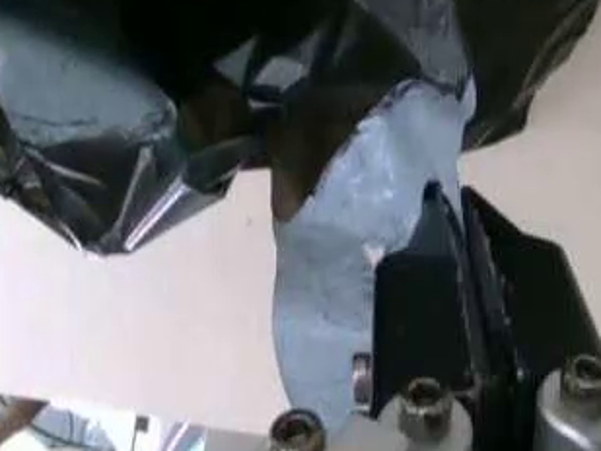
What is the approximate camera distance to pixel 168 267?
22.16 inches

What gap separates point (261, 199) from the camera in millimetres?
506

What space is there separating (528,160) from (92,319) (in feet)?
1.34

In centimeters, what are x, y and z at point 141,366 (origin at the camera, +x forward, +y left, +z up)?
(66.2, 15.7, -10.7)

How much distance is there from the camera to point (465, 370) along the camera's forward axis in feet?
0.30

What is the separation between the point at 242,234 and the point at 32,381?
0.29 m

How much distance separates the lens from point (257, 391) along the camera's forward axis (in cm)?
68.7

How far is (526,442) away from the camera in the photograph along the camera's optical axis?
0.09m

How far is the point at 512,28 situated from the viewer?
1.066ft

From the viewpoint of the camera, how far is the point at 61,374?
675mm

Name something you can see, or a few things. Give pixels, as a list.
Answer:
- grey stretched strip (354, 210)

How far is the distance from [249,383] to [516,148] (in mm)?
351

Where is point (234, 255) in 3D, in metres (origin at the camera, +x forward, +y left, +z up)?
(0.551, 0.054, -0.019)

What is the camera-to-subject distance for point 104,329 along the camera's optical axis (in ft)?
2.05
